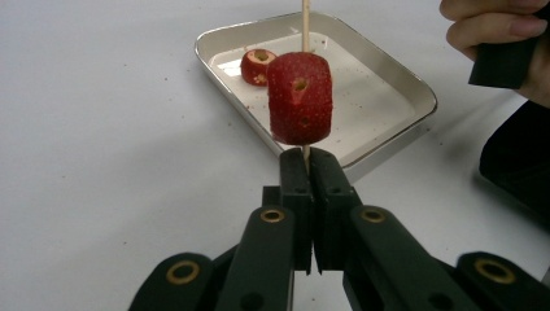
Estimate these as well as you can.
Query: From the image, estimate how long the red hawthorn fruit at (x=298, y=70) really is. Answer in meters. Answer in JSON.
Result: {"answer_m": 0.028}
Query: The pale wooden skewer at (x=306, y=150) and the tray: which of them is farther from the lens? Answer in JSON.
Result: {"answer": "tray"}
Query: How wide must the gripper open to fit around the red hawthorn fruit at (x=298, y=70)? Answer in meters. Answer in JSON.
Result: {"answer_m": 0.019}
Query: What is the distance between the tray at (x=384, y=100) and the pale wooden skewer at (x=306, y=150), measured point to point? Answer in meters. Answer in JSON.
Result: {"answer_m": 0.162}
Query: Camera distance of the red hawthorn fruit at (x=298, y=70)? Answer in meters. Answer in JSON.
Result: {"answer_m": 0.081}
